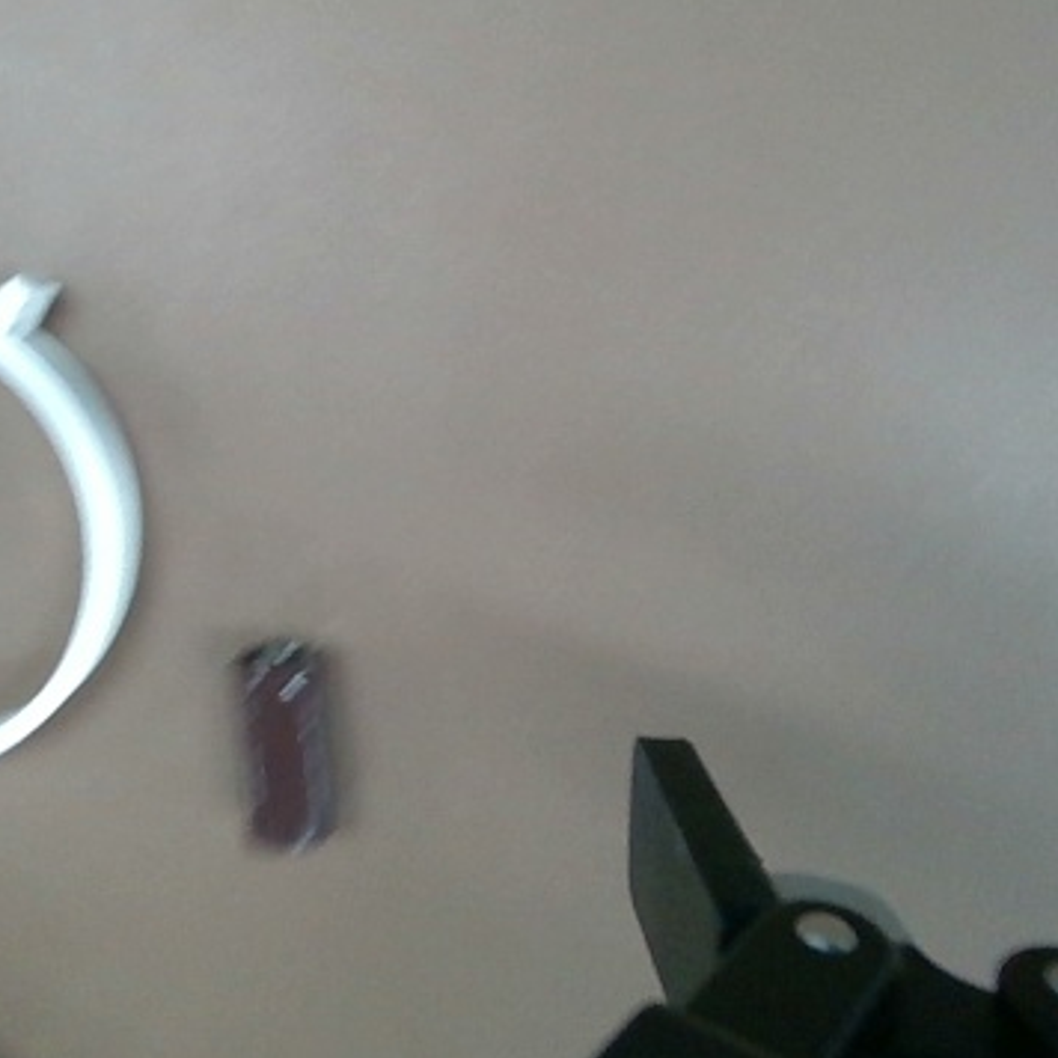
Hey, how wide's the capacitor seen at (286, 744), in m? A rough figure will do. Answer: About 0.03 metres.
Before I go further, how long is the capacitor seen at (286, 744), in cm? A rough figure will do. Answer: About 7 centimetres.
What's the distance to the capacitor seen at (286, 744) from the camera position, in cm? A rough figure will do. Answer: About 37 centimetres.
